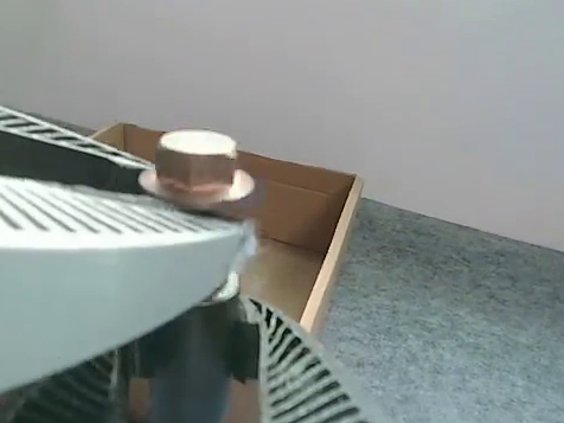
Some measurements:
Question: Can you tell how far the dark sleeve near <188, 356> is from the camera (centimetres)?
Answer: about 11.0 cm

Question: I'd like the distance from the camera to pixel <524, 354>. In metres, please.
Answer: about 0.333 m

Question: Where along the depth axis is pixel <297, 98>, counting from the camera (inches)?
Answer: about 17.8 in

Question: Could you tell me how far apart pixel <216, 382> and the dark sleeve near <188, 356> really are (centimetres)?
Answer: about 1.0 cm

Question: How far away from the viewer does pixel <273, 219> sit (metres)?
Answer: about 0.395 m

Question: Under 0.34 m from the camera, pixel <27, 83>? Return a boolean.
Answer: false

